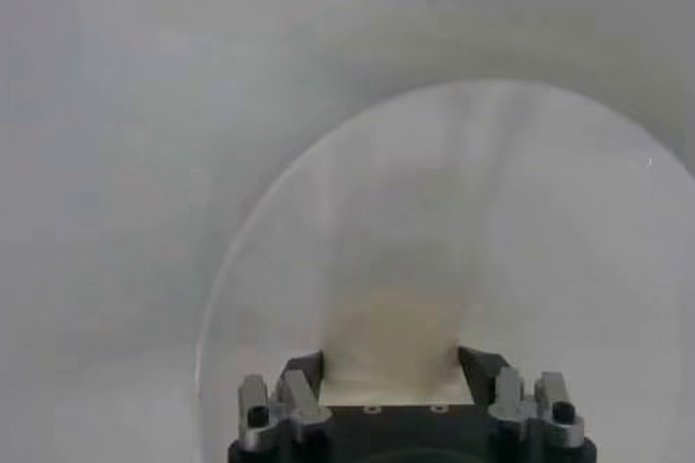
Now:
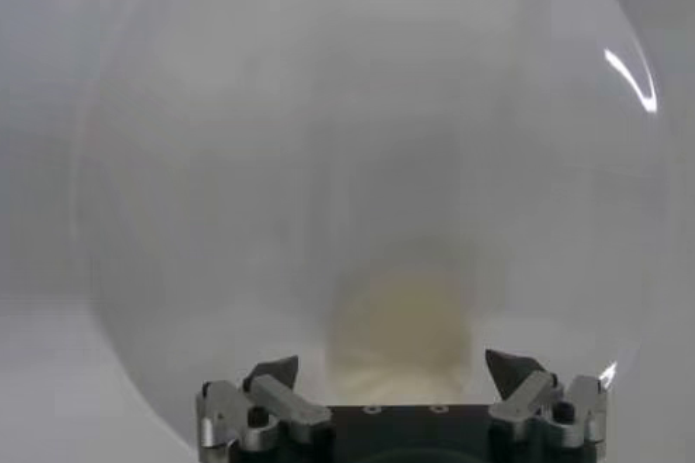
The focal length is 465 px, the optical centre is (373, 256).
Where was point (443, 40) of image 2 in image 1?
[536, 222]
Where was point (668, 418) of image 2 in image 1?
out of view
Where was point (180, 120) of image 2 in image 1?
[293, 299]
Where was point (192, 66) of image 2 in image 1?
[307, 252]
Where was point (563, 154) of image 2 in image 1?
[642, 327]
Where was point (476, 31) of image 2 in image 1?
[566, 214]
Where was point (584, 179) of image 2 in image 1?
[661, 351]
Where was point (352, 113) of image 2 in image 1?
[447, 289]
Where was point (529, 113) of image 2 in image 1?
[612, 288]
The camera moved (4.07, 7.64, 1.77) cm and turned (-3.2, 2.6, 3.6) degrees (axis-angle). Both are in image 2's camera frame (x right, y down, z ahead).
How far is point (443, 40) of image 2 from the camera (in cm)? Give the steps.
In image 1: (536, 222)
Lens distortion: small
Corrected for the turn = (536, 222) rotated by (3.2, -2.6, -3.6) degrees = (510, 187)
Disparity in y = 187 - 40 = 147 px
Pixels from centre = 187 - 256 = -69 px
Depth = (focal length * move down - pixels from centre * move ahead) / disparity = (465 * 7.64 - (-69) * 1.77) / 147 = (3552.6 - (-122.13)) / 147 = 3674.73 / 147 = 25.0 cm
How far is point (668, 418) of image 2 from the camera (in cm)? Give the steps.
In image 1: out of view, so can't triangulate
Depth by eye ~ 31.0 cm
